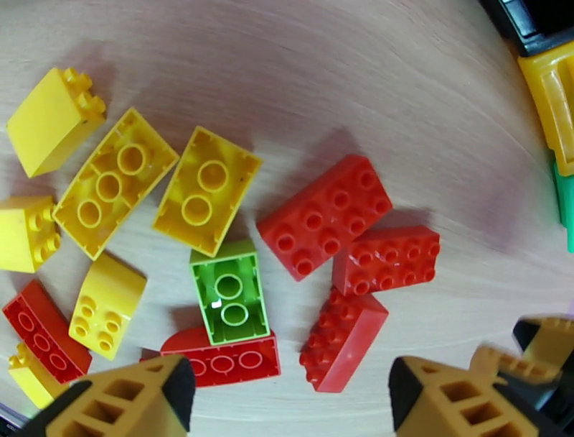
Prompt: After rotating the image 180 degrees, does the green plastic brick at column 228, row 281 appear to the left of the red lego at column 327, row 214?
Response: no

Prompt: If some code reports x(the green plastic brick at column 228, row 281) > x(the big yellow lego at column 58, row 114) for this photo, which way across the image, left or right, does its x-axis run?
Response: right

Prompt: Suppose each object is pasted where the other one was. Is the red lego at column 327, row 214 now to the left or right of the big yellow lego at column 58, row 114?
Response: left

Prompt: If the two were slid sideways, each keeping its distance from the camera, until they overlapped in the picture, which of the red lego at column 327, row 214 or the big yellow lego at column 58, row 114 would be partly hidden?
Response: the red lego

